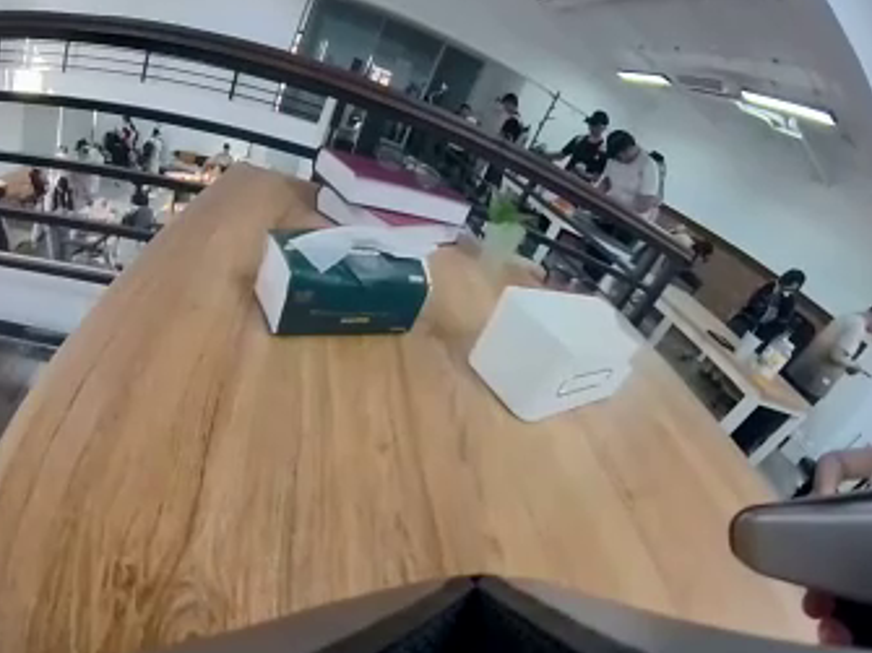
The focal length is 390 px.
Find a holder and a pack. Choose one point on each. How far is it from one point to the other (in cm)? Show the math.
Holder: at (553, 352), depth ≈ 38.7 cm
Pack: at (342, 284), depth ≈ 34.7 cm
Offset across the image ≈ 21.0 cm
Depth offset = 38.7 - 34.7 = 4.0 cm
Straight-line distance = sqrt(offset across the image^2 + depth offset^2) = sqrt(21.0^2 + 4.0^2) = 21.4 cm
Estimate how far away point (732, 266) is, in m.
4.51
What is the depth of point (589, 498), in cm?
38.1
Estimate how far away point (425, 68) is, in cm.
487.3
